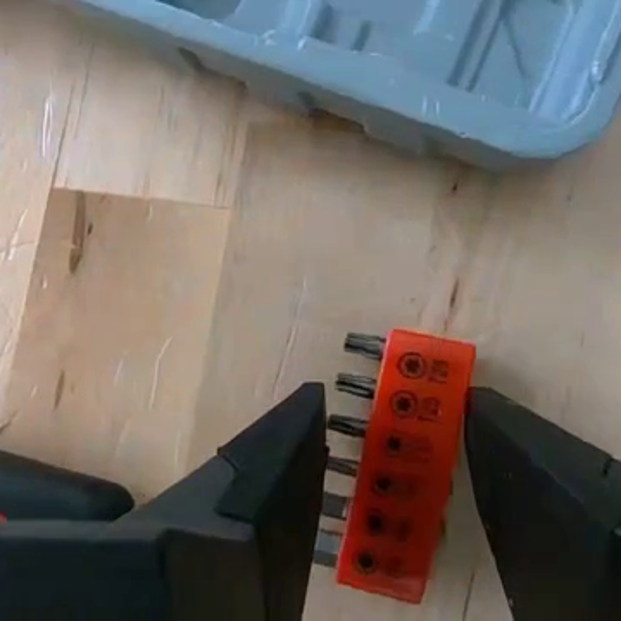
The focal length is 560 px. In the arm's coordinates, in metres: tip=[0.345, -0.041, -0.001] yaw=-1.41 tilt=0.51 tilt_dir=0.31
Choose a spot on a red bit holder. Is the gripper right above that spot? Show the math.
Red bit holder: at (413, 433)
Spot straight below the gripper: (394, 412)
Error right in the picture ≈ 0.003 m
Error up in the picture ≈ -0.005 m
Picture right, in the arm's axes = (cos(yaw), sin(yaw)) = (cos(-1.41), sin(-1.41)) = (0.160, -0.987)
Picture up, in the arm's axes = (-sin(yaw), cos(yaw)) = (0.987, 0.160)
Move = error right · picture right + error up · picture up = 0.003 · (0.160, -0.987) + (-0.005) · (0.987, 0.160) = (-0.004, -0.004) m
New position = tip + move = (0.345, -0.041) + (-0.004, -0.004) = (0.341, -0.045) m
Distance to move = √((-0.004)² + (-0.004)²) = 0.006 m
Lined up (within 0.02 m)? 0.006 < 0.02, so yes
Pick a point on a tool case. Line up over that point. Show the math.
Tool case: at (413, 85)
Spot straight below the gripper: (394, 412)
Error right in the picture ≈ 0.005 m
Error up in the picture ≈ 0.059 m
Picture right, in the arm's axes = (cos(yaw), sin(yaw)) = (cos(-1.41), sin(-1.41)) = (0.160, -0.987)
Picture up, in the arm's axes = (-sin(yaw), cos(yaw)) = (0.987, 0.160)
Move = error right · picture right + error up · picture up = 0.005 · (0.160, -0.987) + 0.059 · (0.987, 0.160) = (0.059, 0.005) m
New position = tip + move = (0.345, -0.041) + (0.059, 0.005) = (0.404, -0.036) m
Distance to move = √(0.059² + 0.005²) = 0.059 m
Lined up already (within 0.02 m)? 0.059 ≥ 0.02, so no
